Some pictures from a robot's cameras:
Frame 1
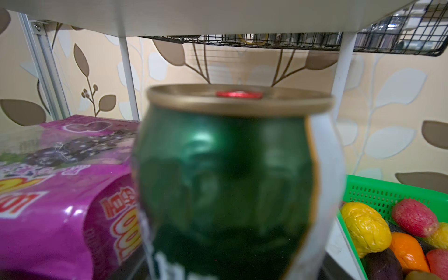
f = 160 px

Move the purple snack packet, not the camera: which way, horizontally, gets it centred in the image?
right
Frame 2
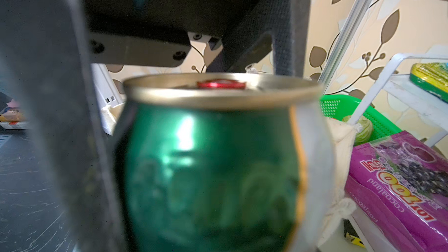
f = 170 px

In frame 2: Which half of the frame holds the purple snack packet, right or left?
right
